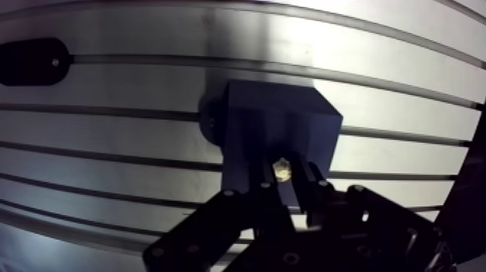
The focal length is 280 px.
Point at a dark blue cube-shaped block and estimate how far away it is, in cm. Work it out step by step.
Pixel: (284, 120)
Edge pixels: (225, 135), (335, 142)
Span in the image = √((335 − 225)² + (142 − 135)²) = 110 px
Real span ≈ 7.3 cm
Distance = focal length × real span / span in the image = 280 × 7.3 / 110 = 18.6 cm
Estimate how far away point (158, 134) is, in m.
0.251
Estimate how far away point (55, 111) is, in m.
0.241
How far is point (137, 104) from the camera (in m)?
0.237
